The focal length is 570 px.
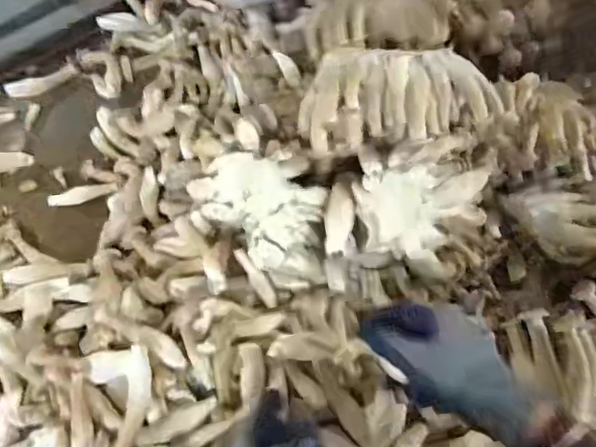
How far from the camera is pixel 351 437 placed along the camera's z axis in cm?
50.7

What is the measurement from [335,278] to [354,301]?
39mm

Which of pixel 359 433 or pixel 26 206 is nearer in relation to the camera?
pixel 359 433

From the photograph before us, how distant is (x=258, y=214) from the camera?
1.731 feet

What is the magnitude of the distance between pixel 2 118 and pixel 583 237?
679 mm

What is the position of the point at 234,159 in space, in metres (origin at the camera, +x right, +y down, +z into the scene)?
(-0.060, -0.060, 0.532)

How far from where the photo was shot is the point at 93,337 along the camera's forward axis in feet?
1.73

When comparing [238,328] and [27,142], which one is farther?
[27,142]

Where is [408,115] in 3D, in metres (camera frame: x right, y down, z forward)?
(0.098, -0.096, 0.506)

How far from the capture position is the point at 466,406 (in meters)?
0.39

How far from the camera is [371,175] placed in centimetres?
52.4

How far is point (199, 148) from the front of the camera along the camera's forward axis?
53.2 cm

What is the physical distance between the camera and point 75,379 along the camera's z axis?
0.51 metres

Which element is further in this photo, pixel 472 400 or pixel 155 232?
pixel 155 232

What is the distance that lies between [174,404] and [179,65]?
40.8cm

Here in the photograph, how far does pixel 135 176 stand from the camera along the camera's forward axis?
2.127ft

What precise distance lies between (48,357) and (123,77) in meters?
0.36

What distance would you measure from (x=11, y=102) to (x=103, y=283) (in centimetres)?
29.5

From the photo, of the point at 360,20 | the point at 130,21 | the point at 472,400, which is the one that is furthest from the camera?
the point at 130,21

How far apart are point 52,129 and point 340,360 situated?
0.46 metres

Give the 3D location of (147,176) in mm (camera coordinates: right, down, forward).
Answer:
(-169, -53, 638)

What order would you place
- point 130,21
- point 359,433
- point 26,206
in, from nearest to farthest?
point 359,433 < point 26,206 < point 130,21

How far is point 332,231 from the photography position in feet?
1.74
